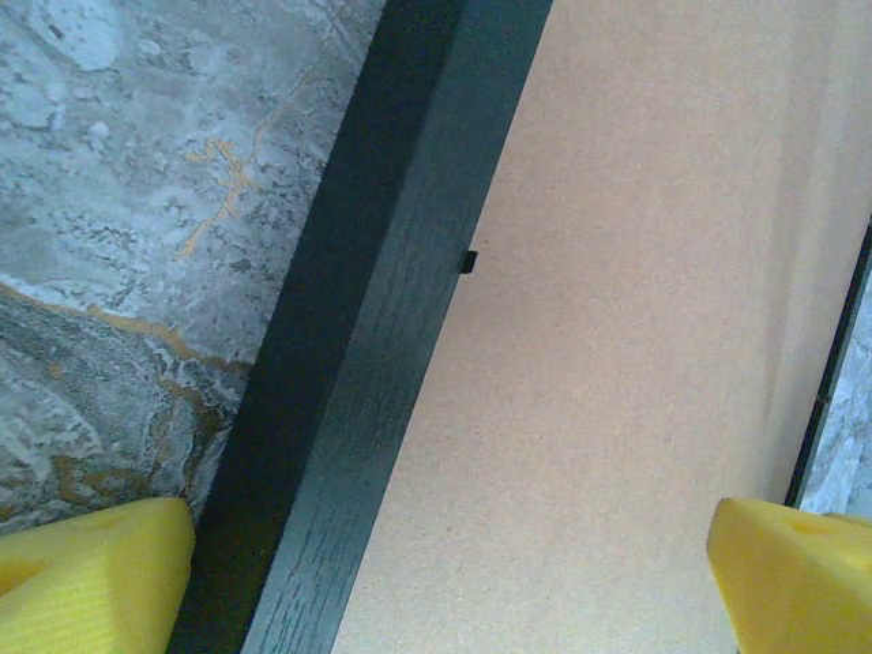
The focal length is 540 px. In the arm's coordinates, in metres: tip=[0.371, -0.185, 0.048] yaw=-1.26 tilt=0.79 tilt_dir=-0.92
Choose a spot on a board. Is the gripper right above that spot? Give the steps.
Board: pixel (613, 341)
Where the gripper would land: (393, 494)
Offset right in the image ≈ 0.106 m
Offset up in the image ≈ 0.010 m
Image right, in the arm's axes = (cos(yaw), sin(yaw)) = (cos(-1.26), sin(-1.26)) = (0.306, -0.952)
Image up, in the arm's axes = (-sin(yaw), cos(yaw)) = (0.952, 0.306)
Move = offset right · image right + offset up · image up = 0.106 · (0.306, -0.952) + 0.010 · (0.952, 0.306) = (0.042, -0.098) m
Goal = tip + move = (0.371, -0.185) + (0.042, -0.098) = (0.413, -0.283) m
Distance to move = √(0.042² + (-0.098)²) = 0.107 m
Lined up (within 0.02 m)? 0.107 ≥ 0.02, so no
